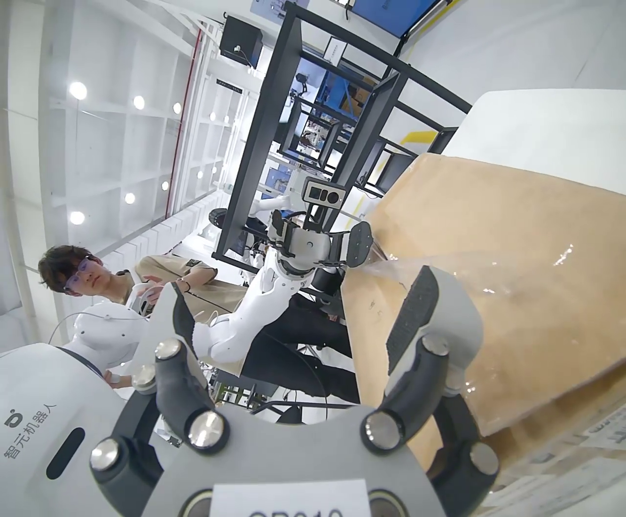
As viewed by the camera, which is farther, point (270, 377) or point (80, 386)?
point (270, 377)

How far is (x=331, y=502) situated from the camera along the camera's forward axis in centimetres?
4.7

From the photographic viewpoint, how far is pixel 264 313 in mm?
518

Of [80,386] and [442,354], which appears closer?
[442,354]

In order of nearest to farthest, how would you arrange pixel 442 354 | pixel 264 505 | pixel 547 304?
pixel 264 505 < pixel 442 354 < pixel 547 304

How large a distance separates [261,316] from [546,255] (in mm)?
482

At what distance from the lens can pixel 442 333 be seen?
0.074 m

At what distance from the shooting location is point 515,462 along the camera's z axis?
0.108 metres

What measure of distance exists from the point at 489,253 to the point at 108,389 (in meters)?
0.576

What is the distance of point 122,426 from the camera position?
0.065m

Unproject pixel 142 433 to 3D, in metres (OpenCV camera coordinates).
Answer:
(-0.049, 0.052, 0.067)

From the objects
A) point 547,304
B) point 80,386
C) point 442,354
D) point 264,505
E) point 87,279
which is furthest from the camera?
point 87,279

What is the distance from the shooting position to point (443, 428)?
74 mm

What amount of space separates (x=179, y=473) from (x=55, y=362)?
0.509 m

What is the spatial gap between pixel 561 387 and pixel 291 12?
33.11 inches

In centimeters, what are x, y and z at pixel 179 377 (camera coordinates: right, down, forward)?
(-3.6, 3.4, 6.6)

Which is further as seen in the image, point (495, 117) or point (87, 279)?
point (87, 279)

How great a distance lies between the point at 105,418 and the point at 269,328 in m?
0.615

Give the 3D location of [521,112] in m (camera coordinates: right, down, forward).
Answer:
(0.357, -0.244, 0.364)

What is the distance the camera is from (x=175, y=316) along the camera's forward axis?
9.3 cm

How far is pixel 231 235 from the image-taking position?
0.896 metres

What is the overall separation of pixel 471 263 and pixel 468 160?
0.117 meters

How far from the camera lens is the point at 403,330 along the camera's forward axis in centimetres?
8.6
